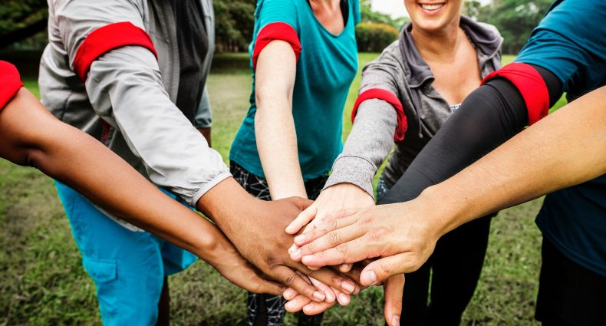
Prompt: So which is further, the red sleeve cuff at (109, 44) or the hoodie collar at (423, 69)?
Response: The hoodie collar.

Prompt: How far is the gray zip-up hoodie at (413, 102) from me, looking through this camera in inches?
Response: 40.6 inches.

Prompt: how far apart the red sleeve cuff at (109, 44) and the hoodie collar at (423, 69)
Give it in inches.
Response: 25.8 inches.

